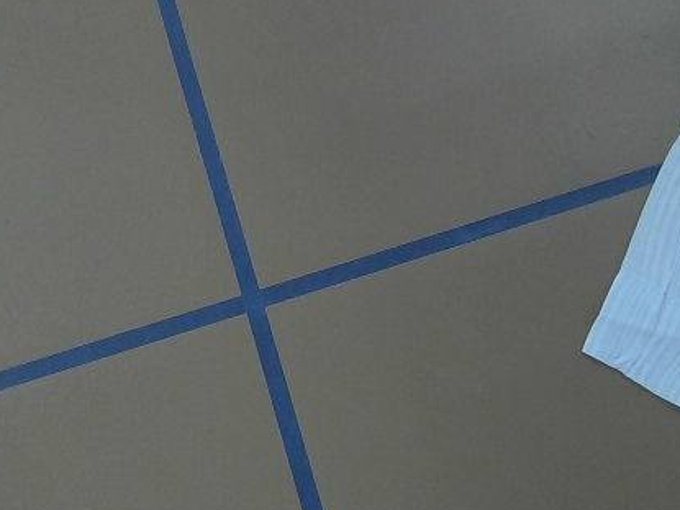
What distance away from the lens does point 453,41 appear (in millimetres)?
442

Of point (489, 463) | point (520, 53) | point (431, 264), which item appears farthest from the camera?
point (520, 53)

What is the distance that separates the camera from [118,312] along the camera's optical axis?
16.25 inches

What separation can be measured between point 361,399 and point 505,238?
0.116 metres

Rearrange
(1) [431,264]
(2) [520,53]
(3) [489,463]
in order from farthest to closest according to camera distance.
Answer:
(2) [520,53] > (1) [431,264] > (3) [489,463]

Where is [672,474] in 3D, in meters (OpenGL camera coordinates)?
(0.168, -0.111, -0.375)

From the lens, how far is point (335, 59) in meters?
0.444

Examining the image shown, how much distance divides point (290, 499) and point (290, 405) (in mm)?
47

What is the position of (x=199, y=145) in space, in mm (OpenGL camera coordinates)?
(-79, 62, -435)

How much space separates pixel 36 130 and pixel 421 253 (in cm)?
22.9

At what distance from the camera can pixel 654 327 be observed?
1.275 ft

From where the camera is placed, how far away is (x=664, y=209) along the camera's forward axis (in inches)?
16.09

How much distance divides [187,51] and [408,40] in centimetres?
12.9

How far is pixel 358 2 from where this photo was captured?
45.2cm

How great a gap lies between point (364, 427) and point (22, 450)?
0.579 ft

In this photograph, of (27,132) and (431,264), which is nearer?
(431,264)

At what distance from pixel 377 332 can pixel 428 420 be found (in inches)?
2.08

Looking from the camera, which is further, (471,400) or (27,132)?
(27,132)

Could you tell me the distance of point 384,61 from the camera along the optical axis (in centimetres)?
44.2

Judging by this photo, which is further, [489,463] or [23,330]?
[23,330]

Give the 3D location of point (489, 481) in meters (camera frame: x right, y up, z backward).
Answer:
(0.075, -0.114, -0.380)

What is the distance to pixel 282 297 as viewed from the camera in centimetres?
41.0

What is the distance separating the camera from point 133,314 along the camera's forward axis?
41.2 cm
